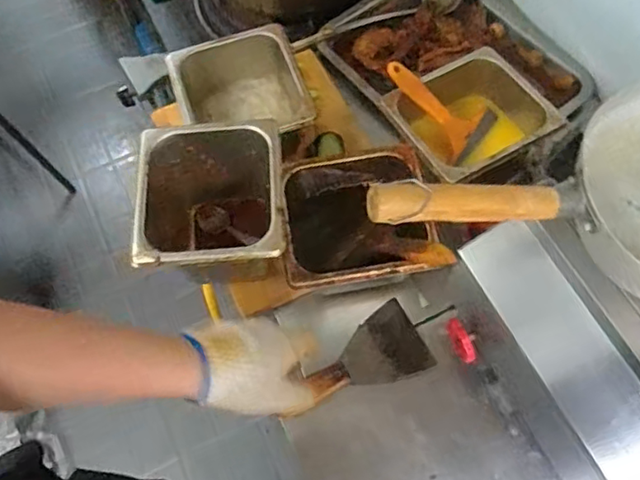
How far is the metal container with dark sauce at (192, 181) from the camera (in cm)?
70.2
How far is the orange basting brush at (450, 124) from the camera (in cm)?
73.8
